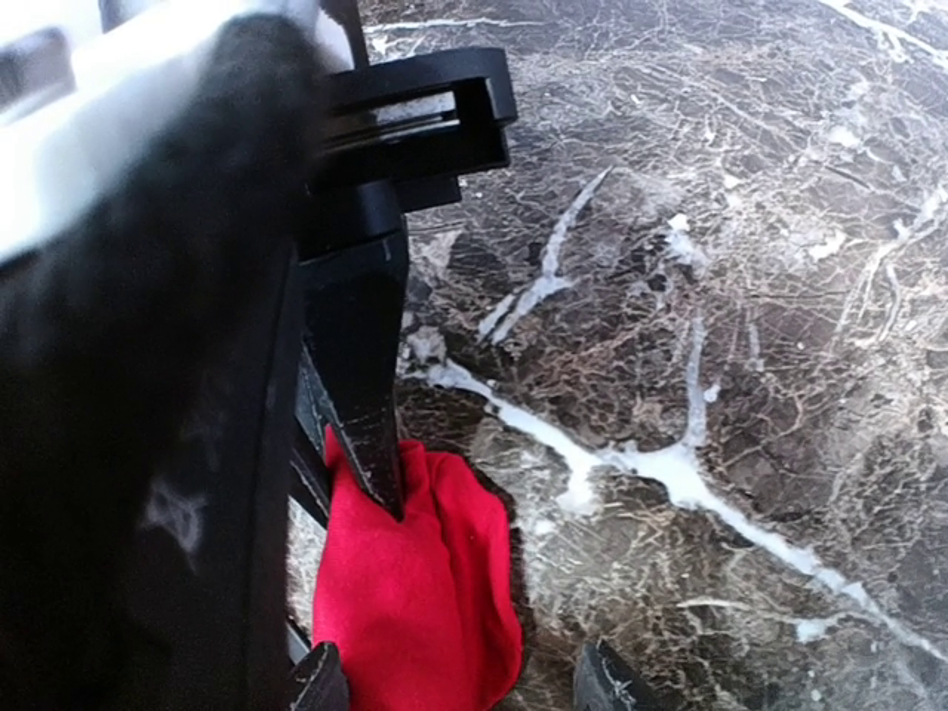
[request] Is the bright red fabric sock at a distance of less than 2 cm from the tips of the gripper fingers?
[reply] nope
